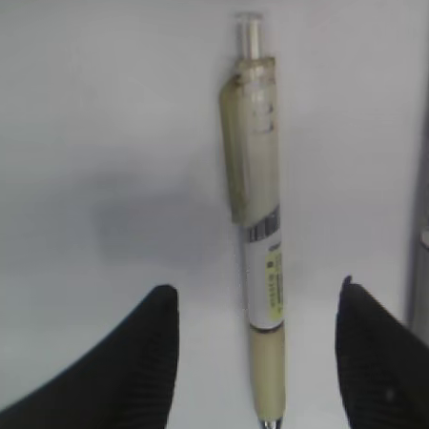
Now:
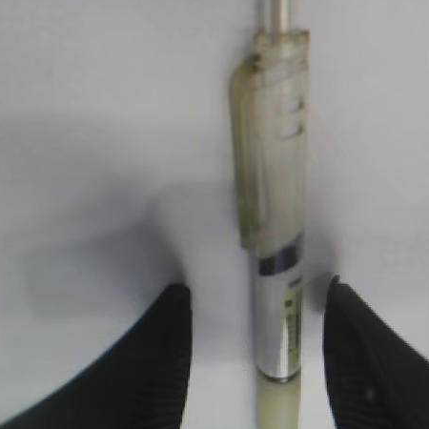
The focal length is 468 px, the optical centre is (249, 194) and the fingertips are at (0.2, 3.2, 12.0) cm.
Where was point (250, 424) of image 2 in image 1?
[243, 365]
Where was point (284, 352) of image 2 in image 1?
[268, 306]
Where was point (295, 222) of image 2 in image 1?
[271, 198]
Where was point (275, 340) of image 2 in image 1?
[260, 296]
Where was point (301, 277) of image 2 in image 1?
[279, 243]
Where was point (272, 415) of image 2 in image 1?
[261, 362]
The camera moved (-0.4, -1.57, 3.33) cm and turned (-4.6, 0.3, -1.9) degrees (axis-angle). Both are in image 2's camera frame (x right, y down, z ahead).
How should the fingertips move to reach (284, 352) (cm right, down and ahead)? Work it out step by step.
In image 1: (268, 306)
Lens distortion: small
With the camera's turn undone = (268, 306) rotated by (4.6, -0.3, 1.9) degrees = (262, 267)
Parallax in y = 267 − 352 = -85 px
Pixels from centre = 267 − 194 = 73 px
Depth = (focal length × move down − pixels from centre × move ahead) / parallax = (468 × (-1.57) − 73 × 3.33) / (-85) = (-734.76 − 243.09) / (-85) = -977.85 / (-85) = 11.5 cm
Right of the camera = (x − centre x) × depth / focal length = (284 − 249) × 11.5 / 468 = 0.9 cm
Down from the camera = (y − centre y) × depth / focal length = (352 − 194) × 11.5 / 468 = 3.9 cm
From the fingertips = (right, down, depth) − fingertips = (0.9, 3.9, 11.5) − (0.2, 3.2, 12.0) = (0.7, 0.7, -0.5) cm
Between the fingers? yes
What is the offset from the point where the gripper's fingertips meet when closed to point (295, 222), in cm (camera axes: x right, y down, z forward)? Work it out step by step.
In image 1: (271, 198)
Lens distortion: small
With the camera's turn undone = (271, 198) rotated by (4.6, -0.3, 1.9) degrees = (269, 161)
Parallax in y = 161 − 222 = -61 px
Pixels from centre = 161 − 194 = -33 px
Depth = (focal length × move down − pixels from centre × move ahead) / parallax = (468 × (-1.57) − (-33) × 3.33) / (-61) = (-734.76 − (-109.89)) / (-61) = -624.87 / (-61) = 10.2 cm
Right of the camera = (x − centre x) × depth / focal length = (295 − 249) × 10.2 / 468 = 1.0 cm
Down from the camera = (y − centre y) × depth / focal length = (222 − 194) × 10.2 / 468 = 0.6 cm
From the fingertips = (right, down, depth) − fingertips = (1.0, 0.6, 10.2) − (0.2, 3.2, 12.0) = (0.8, -2.6, -1.8) cm
Between the fingers? no
